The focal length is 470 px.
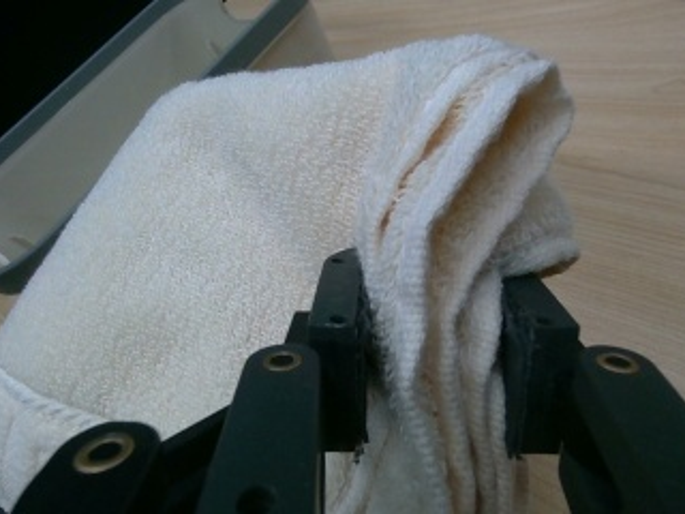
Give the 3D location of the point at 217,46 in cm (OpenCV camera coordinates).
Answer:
(-11.4, -19.4, 43.6)

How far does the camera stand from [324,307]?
0.078m

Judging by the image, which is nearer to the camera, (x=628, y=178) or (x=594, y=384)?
(x=594, y=384)

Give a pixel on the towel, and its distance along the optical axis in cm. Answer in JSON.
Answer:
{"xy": [442, 266], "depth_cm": 7.9}

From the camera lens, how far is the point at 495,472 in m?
0.083

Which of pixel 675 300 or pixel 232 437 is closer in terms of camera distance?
pixel 232 437

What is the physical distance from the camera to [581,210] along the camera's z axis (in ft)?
0.675

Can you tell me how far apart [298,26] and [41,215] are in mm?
258

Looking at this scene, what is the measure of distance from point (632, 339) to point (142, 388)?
164mm

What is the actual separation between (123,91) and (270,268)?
1.217ft

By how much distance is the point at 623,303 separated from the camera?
6.84 inches

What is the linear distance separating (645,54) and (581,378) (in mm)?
253

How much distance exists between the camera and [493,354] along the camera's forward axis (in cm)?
8.2

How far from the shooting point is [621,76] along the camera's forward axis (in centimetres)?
24.0

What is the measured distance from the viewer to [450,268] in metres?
0.080

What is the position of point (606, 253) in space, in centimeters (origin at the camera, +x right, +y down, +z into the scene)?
(11.2, -0.1, 18.8)

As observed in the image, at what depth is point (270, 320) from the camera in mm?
108
